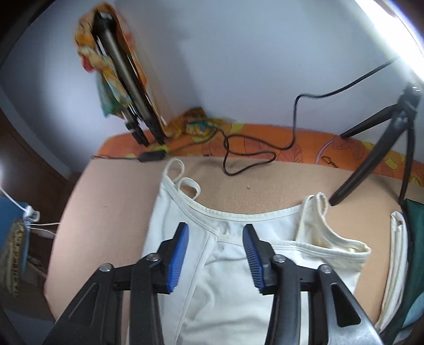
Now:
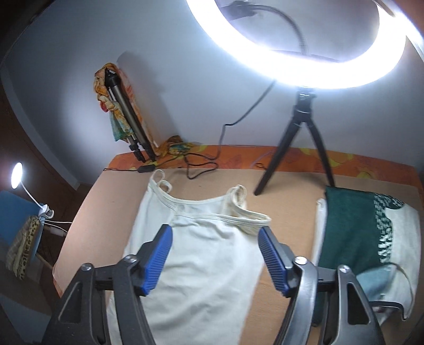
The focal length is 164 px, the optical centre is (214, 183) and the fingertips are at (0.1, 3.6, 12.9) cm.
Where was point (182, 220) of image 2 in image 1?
[231, 251]
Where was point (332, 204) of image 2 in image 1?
[417, 225]
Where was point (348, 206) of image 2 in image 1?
out of view
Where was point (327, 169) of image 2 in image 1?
[404, 175]
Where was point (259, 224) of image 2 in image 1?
[358, 258]
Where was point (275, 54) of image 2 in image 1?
out of view
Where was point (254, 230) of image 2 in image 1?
[349, 265]
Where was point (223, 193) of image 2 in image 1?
[290, 203]
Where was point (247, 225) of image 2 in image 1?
[340, 259]
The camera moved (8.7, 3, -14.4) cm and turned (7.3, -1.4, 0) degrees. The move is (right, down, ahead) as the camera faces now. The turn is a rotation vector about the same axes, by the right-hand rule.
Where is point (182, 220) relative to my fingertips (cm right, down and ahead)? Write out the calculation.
Same point in image 1: (231, 251)
Lens distortion: small
Corrected for the turn = (231, 251) rotated by (-7.3, 1.4, 0) degrees = (236, 277)
Shift in y = 277 - 220 = 57 px
Pixels from centre = 277 - 183 = 94 px
Depth = (focal length · move down - pixels from centre · move ahead) / shift = (164 · 3 - 94 · (-14.4)) / 57 = (492 - (-1353.6)) / 57 = 1845.6 / 57 = 32.4 cm
Right of the camera ≈ -6.3 cm
Down from the camera ≈ 7.5 cm
From the fingertips = (right, down, depth) - fingertips = (-6.3, 7.5, 32.4) - (0.1, 3.6, 12.9) = (-6.4, 3.9, 19.5) cm
Between the fingers? no
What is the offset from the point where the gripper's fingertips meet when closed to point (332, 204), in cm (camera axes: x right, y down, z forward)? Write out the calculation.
Same point in image 1: (417, 225)
Lens distortion: too large to triangulate
Estimated depth ≈ 20.1 cm
Right of the camera ≈ 18.2 cm
Down from the camera ≈ 3.2 cm
From the fingertips = (right, down, depth) - fingertips = (18.2, 3.2, 20.1) - (0.1, 3.6, 12.9) = (18.1, -0.4, 7.2) cm
Between the fingers? no
